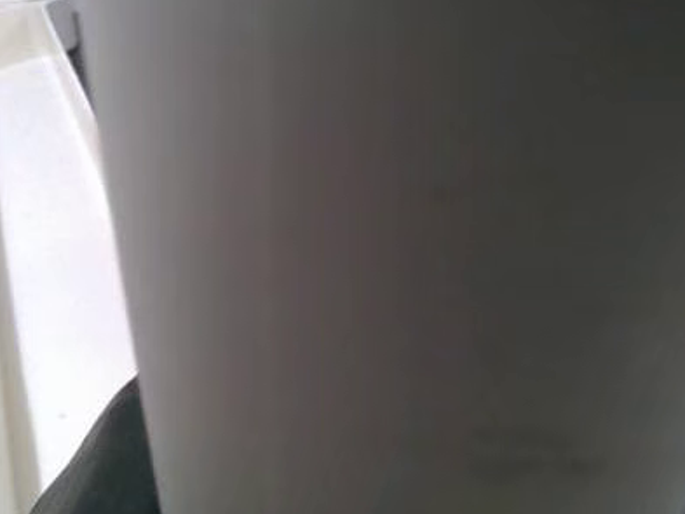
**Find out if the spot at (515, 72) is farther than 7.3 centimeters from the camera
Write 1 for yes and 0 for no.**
0

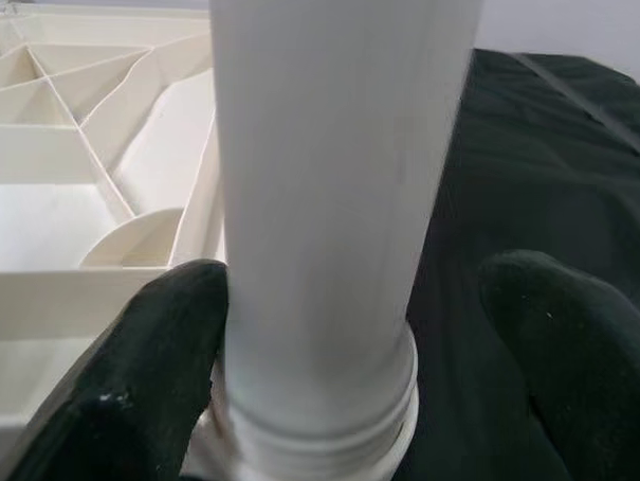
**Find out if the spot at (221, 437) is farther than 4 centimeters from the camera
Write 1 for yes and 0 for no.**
1

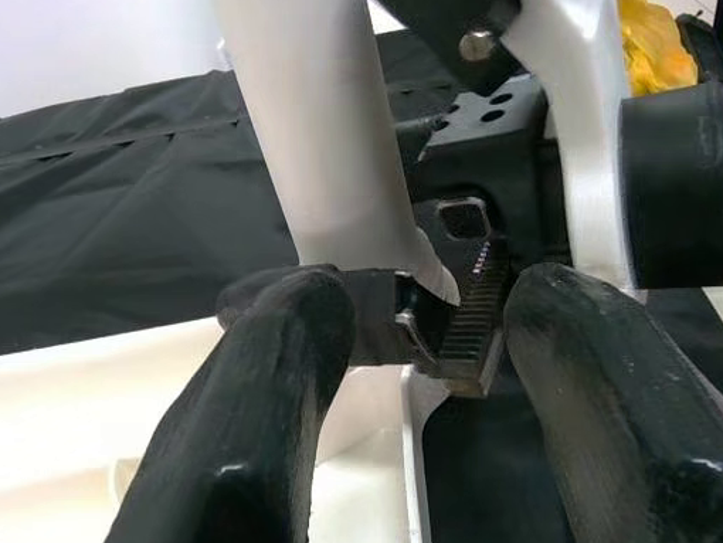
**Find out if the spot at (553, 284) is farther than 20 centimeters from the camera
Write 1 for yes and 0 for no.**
0

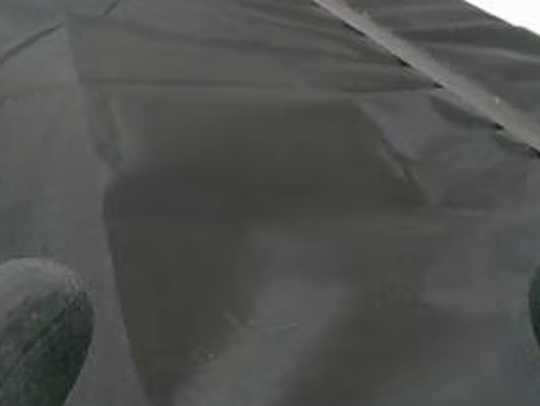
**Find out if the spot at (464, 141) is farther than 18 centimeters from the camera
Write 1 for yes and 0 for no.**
1

